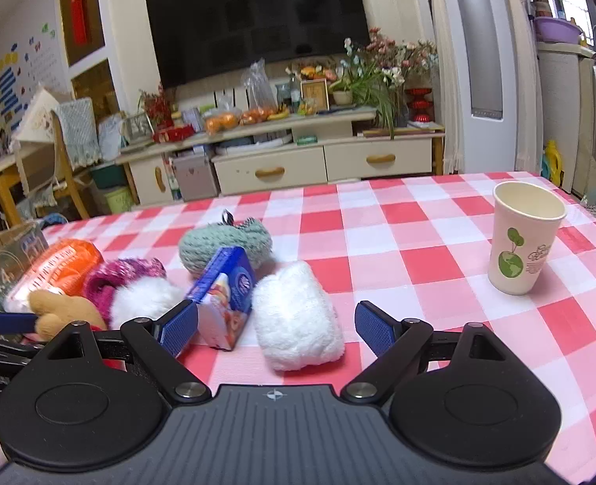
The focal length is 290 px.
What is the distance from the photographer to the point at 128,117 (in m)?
1.348

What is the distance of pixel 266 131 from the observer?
1.268m

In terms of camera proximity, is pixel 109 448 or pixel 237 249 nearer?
pixel 109 448

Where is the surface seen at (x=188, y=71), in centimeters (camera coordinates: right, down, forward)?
(-58.4, -93.4, 132.9)

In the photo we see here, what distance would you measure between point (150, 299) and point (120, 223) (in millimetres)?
373

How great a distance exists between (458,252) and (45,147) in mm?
1940

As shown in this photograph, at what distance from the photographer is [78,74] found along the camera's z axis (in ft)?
4.383

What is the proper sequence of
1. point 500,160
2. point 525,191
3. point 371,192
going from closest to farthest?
point 525,191
point 371,192
point 500,160

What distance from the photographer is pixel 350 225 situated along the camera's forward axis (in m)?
0.365

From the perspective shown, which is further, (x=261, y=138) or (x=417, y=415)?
(x=261, y=138)

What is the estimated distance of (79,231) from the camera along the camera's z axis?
0.499 meters

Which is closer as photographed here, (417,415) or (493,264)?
(417,415)

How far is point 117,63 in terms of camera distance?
1.322 m

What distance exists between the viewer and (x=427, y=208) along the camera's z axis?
374 mm

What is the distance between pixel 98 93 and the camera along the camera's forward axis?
1.456 m

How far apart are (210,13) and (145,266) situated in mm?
1564

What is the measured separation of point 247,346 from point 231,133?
1221 millimetres

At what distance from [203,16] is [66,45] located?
114.3 centimetres

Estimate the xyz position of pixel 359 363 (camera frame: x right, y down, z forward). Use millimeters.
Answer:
(45, 86, 195)

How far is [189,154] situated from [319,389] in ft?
4.718

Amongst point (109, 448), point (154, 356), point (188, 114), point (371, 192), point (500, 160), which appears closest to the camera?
point (109, 448)

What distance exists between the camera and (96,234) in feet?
1.523

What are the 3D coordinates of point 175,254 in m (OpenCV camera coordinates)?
(-0.158, 0.016, 0.361)
